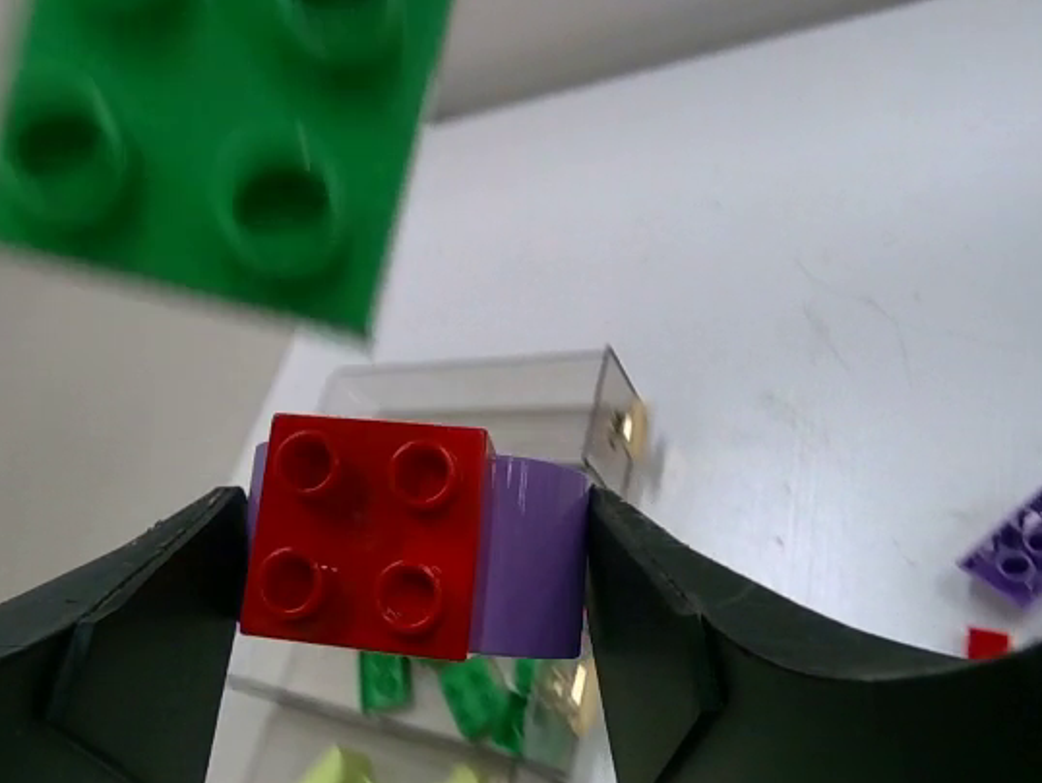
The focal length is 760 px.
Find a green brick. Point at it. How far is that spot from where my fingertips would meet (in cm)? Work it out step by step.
Where the fingertips would meet: at (409, 504), depth ≈ 14.9 cm
Green brick: at (208, 121), depth ≈ 5.5 cm
Ahead = object depth − fingertip depth = 5.5 − 14.9 = -9.4 cm
Right of the fingertips ≈ -1.1 cm
Down from the fingertips ≈ -3.8 cm
Total distance = √(ahead² + right² + down²) = √((-9.4)² + (-1.1)² + (-3.8)²) = 10.2 cm
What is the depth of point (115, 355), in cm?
57.5
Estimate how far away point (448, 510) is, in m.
0.10
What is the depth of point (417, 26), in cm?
5.7
